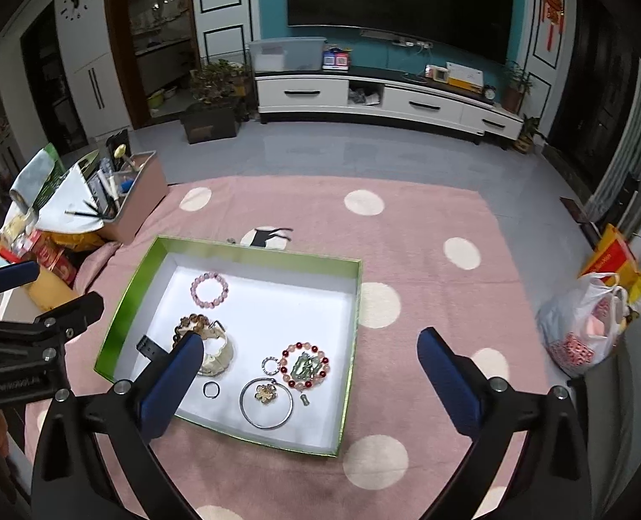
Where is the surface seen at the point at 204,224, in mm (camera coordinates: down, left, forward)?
(-62, 205, 421)

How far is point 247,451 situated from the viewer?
0.218m

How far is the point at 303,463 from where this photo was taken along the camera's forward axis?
0.702ft

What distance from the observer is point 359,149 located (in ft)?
4.734

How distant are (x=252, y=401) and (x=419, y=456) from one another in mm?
203

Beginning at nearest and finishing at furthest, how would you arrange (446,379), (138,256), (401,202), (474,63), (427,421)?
(446,379), (427,421), (138,256), (401,202), (474,63)

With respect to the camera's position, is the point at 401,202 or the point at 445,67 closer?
the point at 401,202

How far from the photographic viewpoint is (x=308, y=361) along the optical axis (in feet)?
0.924

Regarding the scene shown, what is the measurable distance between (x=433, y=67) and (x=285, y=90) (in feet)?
3.698

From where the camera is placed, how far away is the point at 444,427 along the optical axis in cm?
23.3

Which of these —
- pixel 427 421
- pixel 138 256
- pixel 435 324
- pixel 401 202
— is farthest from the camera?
pixel 401 202

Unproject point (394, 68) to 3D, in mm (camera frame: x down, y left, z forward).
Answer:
(-1440, -570, 1492)

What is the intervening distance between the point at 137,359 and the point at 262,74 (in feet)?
5.611

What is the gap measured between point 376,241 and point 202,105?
1736mm

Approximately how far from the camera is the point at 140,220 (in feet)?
1.356

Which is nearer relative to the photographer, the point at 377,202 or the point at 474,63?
the point at 377,202

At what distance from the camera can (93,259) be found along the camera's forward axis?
341 millimetres

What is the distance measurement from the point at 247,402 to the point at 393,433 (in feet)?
0.559

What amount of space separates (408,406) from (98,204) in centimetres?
60.3

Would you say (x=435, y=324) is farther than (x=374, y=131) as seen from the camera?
No

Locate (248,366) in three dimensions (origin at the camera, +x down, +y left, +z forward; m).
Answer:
(0.126, 0.084, 0.280)

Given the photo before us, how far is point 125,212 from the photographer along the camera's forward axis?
366 millimetres

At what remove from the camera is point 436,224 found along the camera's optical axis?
43.2 cm
